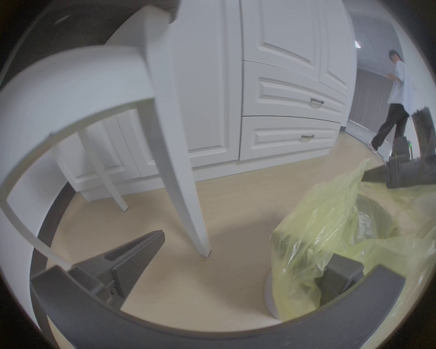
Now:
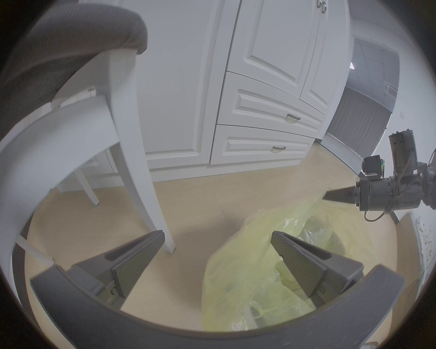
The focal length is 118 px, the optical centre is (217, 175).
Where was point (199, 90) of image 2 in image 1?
[221, 83]
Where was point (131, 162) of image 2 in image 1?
[168, 130]
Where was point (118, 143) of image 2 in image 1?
[153, 99]
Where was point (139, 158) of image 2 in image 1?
[176, 126]
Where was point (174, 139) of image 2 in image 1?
[201, 136]
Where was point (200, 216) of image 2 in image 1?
[235, 215]
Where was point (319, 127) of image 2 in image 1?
[343, 110]
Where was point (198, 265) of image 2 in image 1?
[236, 268]
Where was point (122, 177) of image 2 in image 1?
[156, 158]
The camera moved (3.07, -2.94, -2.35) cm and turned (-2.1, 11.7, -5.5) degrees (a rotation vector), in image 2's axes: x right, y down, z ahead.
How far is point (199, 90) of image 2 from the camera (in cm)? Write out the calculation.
Match in image 1: (221, 83)
Lens distortion: too large to triangulate
Estimated depth ≈ 31.0 cm
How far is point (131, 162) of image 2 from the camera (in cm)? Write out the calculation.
Match in image 1: (168, 130)
Lens distortion: too large to triangulate
Estimated depth ≈ 9.6 cm
